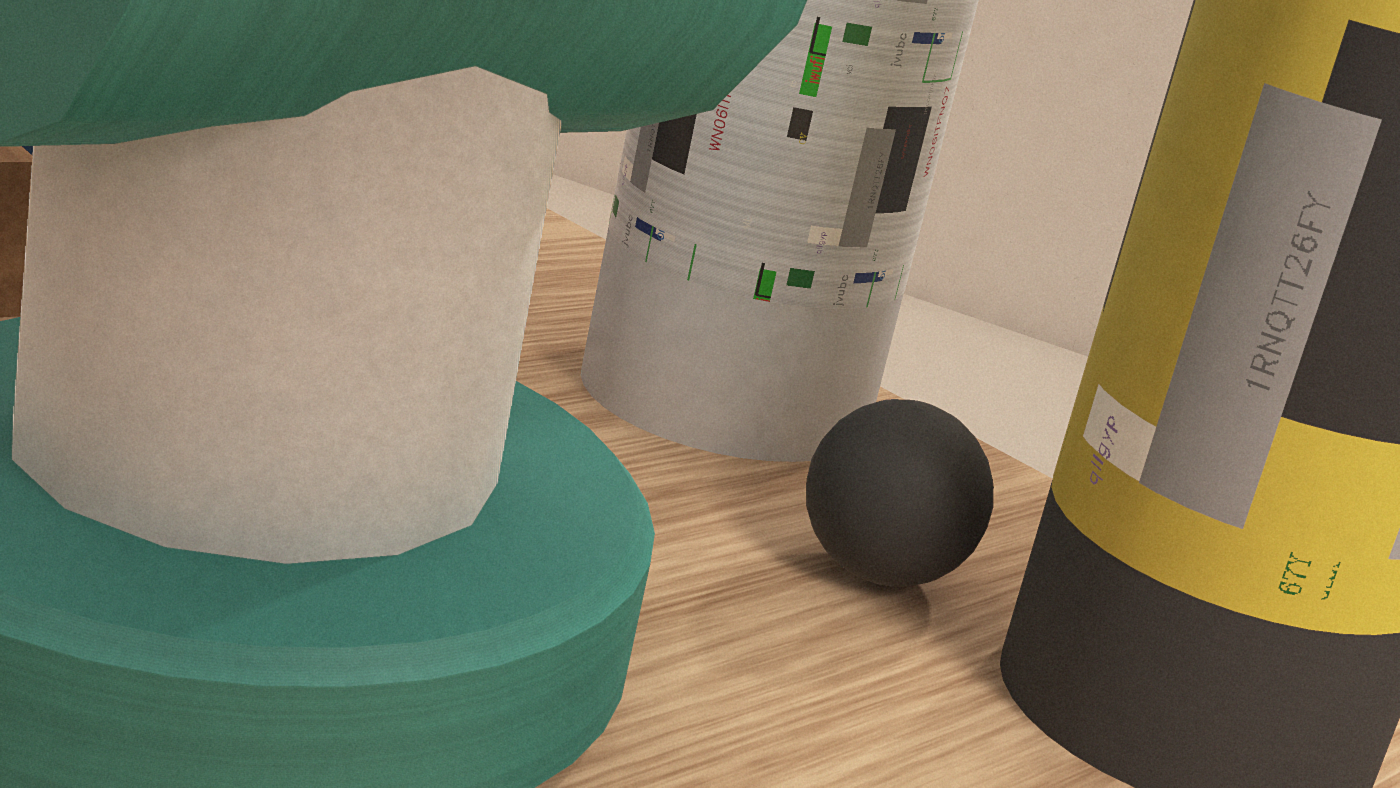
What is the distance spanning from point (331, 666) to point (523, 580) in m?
0.041

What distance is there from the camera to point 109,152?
0.893ft

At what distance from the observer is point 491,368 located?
0.304 metres

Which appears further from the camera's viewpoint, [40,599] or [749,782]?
[749,782]

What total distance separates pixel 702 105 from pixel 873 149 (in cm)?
12.3

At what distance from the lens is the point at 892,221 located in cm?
44.6

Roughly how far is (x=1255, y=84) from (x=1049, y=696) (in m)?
0.121

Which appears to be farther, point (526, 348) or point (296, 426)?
point (526, 348)

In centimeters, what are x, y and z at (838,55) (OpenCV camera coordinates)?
(3.1, -7.5, 42.1)

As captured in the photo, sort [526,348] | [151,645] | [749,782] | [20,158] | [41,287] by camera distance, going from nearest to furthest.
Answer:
[151,645]
[41,287]
[749,782]
[20,158]
[526,348]

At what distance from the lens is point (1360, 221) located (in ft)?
1.010

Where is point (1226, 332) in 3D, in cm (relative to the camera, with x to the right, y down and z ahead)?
(9.0, -1.0, 32.3)

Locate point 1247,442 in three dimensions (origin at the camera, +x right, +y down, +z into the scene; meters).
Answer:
(0.094, 0.008, 0.325)

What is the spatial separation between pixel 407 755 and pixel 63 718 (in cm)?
4.9

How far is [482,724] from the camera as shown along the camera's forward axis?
0.287 meters

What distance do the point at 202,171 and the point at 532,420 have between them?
10.8cm

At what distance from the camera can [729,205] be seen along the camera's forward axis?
0.435m

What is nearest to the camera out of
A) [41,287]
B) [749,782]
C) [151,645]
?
[151,645]

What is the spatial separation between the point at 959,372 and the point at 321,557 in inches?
116.47

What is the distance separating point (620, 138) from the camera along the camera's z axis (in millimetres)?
3749

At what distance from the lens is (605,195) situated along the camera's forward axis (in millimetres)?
3772

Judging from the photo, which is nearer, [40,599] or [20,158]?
[40,599]

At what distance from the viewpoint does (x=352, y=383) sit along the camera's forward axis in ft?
0.933
